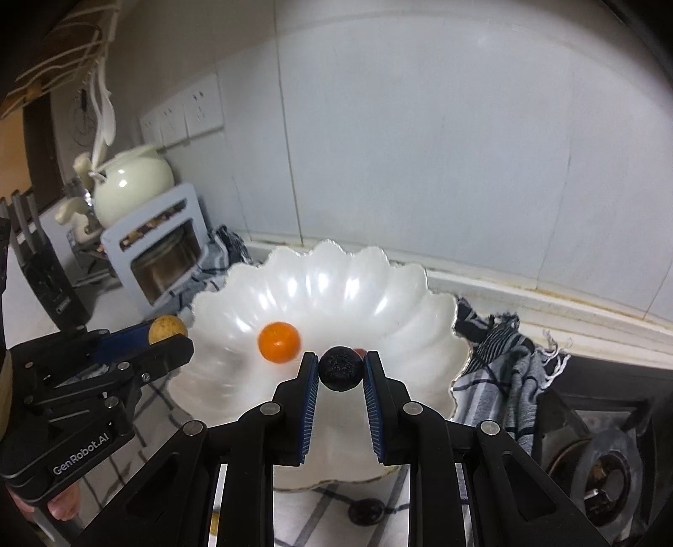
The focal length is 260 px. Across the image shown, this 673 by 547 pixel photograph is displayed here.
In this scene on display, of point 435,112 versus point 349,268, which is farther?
point 349,268

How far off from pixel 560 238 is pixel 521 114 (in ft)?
0.489

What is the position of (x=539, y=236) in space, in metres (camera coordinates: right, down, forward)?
(0.232, -0.062, 0.233)

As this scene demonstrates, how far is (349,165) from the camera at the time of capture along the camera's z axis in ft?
0.918

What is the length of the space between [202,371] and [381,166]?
29.0 centimetres

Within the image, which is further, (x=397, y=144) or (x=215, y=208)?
(x=215, y=208)

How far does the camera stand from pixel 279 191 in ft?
1.111

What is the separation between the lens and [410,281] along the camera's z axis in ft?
0.947

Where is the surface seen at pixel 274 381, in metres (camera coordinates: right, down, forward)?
(-0.068, 0.095, 0.250)

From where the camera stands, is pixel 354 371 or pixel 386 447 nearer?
pixel 386 447

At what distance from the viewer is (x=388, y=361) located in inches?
10.28

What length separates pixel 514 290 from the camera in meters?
0.279

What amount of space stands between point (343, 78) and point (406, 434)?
0.309 m

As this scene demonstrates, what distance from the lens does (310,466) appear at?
16.4 cm

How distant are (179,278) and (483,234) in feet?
1.508

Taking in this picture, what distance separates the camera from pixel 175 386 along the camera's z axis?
0.590 feet

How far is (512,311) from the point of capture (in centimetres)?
29.0
